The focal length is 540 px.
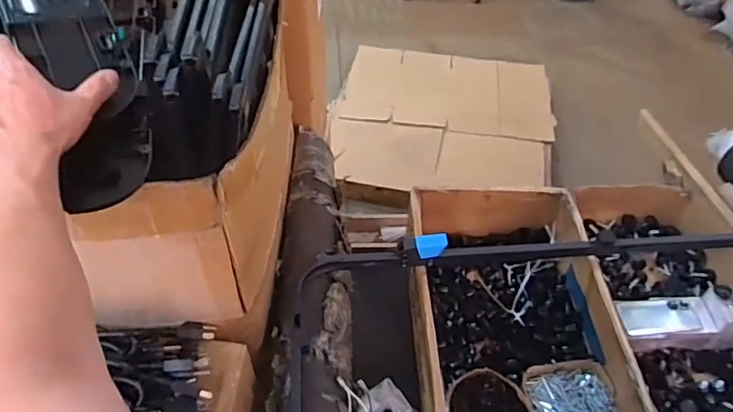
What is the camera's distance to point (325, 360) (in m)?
0.855

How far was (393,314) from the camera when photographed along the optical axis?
3.492 ft

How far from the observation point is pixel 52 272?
1.333 feet

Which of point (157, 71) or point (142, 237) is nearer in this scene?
point (157, 71)

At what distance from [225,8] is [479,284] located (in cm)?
72.9

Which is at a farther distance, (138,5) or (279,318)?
(279,318)

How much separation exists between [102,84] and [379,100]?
199.4 cm

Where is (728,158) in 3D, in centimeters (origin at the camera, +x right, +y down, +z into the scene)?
(88.6, -11.6, 129.2)

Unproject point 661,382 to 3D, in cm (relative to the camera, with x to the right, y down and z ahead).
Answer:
(55.6, 33.4, 99.7)

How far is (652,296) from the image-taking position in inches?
43.71

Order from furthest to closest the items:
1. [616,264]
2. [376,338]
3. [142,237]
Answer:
[616,264]
[376,338]
[142,237]

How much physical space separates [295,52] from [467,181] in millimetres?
1330

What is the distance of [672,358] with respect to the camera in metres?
1.035

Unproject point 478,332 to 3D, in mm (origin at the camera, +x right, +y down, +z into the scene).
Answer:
(228, 256, 1090)

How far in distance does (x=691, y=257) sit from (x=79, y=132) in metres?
1.197

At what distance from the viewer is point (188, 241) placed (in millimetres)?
686

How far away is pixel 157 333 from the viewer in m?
0.738

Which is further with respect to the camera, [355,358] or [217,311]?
[355,358]

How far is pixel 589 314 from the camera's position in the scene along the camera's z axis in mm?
1032

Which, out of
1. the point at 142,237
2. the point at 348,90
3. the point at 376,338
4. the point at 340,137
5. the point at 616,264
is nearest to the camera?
the point at 142,237

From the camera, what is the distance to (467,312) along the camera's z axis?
3.638ft

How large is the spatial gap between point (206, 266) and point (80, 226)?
15.3cm

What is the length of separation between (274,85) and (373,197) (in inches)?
57.48
